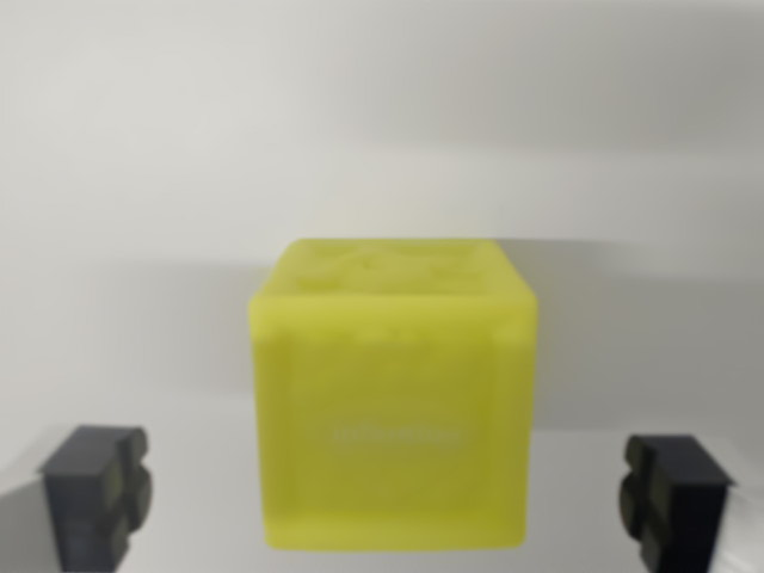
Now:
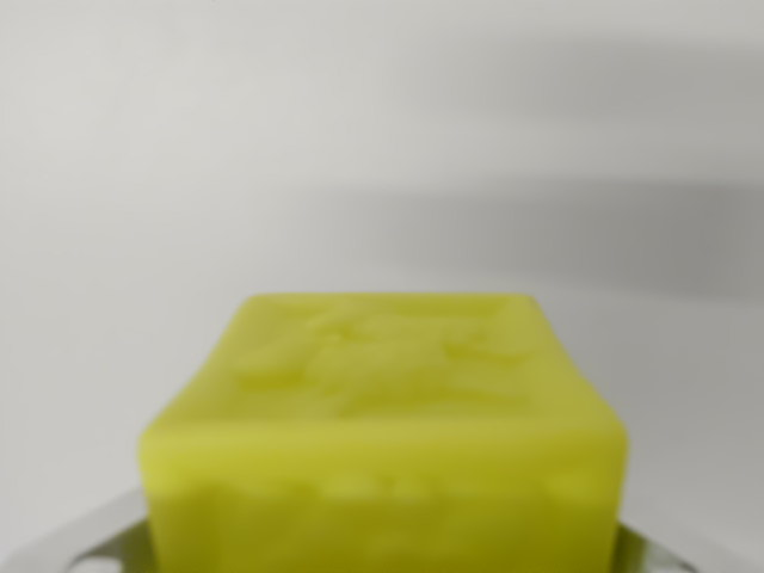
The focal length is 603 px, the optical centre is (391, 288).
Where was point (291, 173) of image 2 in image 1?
[197, 232]
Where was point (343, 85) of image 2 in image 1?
[295, 52]
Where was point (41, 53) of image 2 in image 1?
out of view
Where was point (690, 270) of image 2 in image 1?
out of view
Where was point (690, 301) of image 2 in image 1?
out of view
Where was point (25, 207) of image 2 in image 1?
out of view
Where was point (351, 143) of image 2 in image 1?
[315, 172]
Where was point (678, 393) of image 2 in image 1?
out of view
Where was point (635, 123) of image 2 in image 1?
out of view
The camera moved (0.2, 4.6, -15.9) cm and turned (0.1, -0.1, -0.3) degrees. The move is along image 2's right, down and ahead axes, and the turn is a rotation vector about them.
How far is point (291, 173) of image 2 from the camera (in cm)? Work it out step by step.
Match in image 1: (197, 232)
Lens distortion: small
Without the rotation = (197, 232) rotated by (-0.1, 0.1, 0.3) degrees = (198, 232)
Parallax in x = 198 - 291 = -93 px
Pixels from centre = 198 - 391 = -193 px
Depth = (focal length * move right - pixels from centre * move ahead) / parallax = (603 * 0.2 - (-193) * (-15.9)) / (-93) = (120.6 - 3068.7) / (-93) = -2948.1 / (-93) = 31.7 cm
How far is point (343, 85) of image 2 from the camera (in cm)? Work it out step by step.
Match in image 1: (295, 52)
Lens distortion: small
Without the rotation = (295, 52) rotated by (-0.1, 0.1, 0.3) degrees = (297, 53)
Parallax in x = 297 - 343 = -46 px
Pixels from centre = 297 - 391 = -94 px
Depth = (focal length * move right - pixels from centre * move ahead) / parallax = (603 * 0.2 - (-94) * (-15.9)) / (-46) = (120.6 - 1494.6) / (-46) = -1374 / (-46) = 29.9 cm
